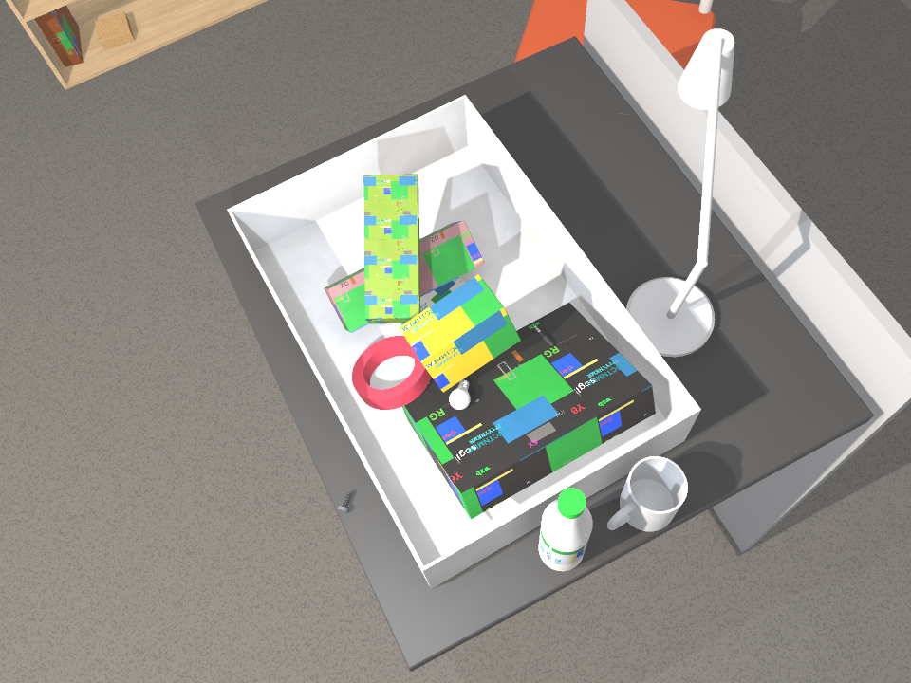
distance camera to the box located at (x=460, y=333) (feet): 3.6
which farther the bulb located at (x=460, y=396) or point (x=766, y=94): point (x=766, y=94)
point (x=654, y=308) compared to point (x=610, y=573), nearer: point (x=654, y=308)
